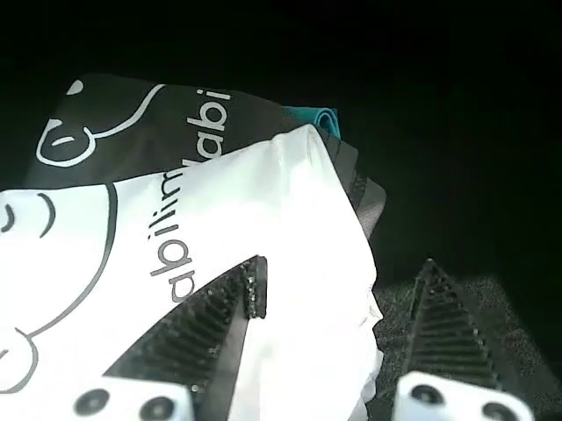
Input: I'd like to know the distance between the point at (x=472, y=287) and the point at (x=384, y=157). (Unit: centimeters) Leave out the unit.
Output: 11
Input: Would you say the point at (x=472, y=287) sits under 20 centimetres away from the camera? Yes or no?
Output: no
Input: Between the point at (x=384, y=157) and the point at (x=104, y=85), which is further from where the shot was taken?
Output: point at (x=384, y=157)
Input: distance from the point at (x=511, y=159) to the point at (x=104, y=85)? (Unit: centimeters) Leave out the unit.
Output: 29
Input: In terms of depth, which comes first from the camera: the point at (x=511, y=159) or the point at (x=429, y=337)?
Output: point at (x=429, y=337)
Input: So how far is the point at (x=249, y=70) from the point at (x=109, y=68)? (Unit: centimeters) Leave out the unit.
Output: 9
